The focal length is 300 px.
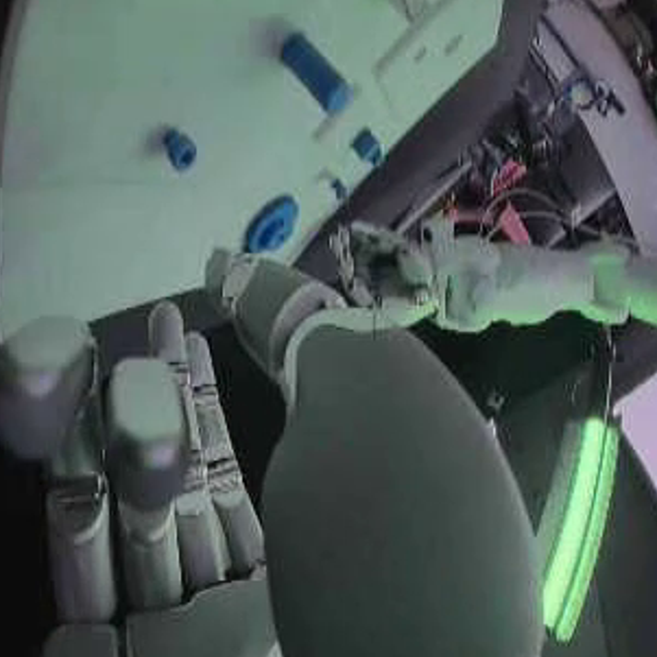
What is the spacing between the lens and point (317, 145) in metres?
0.25

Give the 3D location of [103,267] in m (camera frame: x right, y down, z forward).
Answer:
(-0.140, -0.038, 0.153)

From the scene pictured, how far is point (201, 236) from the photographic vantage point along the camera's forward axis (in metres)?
0.22

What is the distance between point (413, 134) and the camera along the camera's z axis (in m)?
0.38

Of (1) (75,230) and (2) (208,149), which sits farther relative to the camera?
(2) (208,149)

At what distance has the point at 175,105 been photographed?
117 millimetres

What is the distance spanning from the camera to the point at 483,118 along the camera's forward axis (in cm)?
52.8

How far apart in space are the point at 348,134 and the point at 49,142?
23.8 centimetres

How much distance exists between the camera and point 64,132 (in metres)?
0.08

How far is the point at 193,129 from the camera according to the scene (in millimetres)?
136

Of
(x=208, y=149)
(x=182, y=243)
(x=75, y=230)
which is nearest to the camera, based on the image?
(x=75, y=230)

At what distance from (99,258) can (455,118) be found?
1.673 ft

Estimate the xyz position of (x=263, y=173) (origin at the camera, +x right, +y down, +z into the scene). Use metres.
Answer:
(-0.048, -0.100, 0.221)

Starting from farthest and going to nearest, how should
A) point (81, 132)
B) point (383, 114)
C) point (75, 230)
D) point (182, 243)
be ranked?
1. point (383, 114)
2. point (182, 243)
3. point (75, 230)
4. point (81, 132)

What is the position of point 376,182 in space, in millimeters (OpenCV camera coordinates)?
(76, -180, 441)

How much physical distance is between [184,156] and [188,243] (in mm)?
99

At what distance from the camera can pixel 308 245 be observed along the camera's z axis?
0.46 metres

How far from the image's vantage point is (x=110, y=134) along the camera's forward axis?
0.324ft

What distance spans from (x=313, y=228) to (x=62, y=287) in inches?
12.85

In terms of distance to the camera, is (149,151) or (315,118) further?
(315,118)

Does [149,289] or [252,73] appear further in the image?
[149,289]

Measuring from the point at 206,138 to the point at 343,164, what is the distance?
190 millimetres
